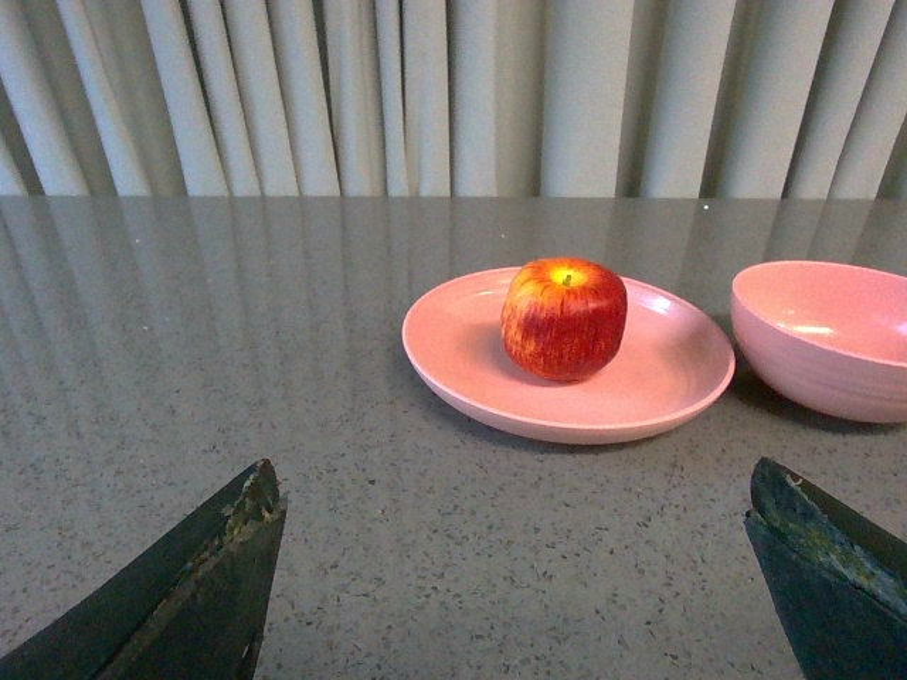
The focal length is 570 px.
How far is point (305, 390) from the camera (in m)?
0.34
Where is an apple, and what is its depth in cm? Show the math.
Location: (564, 303)
Opposite edges: (502, 318), (625, 318)
Span in the image = 625 − 502 = 123 px
Actual span ≈ 6.6 cm
Distance = focal length × actual span / span in the image = 570 × 6.6 / 123 = 30.6 cm
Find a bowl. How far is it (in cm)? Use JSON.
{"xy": [819, 326], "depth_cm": 37.1}
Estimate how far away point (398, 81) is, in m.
0.64
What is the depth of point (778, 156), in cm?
68.9
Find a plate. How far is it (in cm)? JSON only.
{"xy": [672, 367], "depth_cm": 34.4}
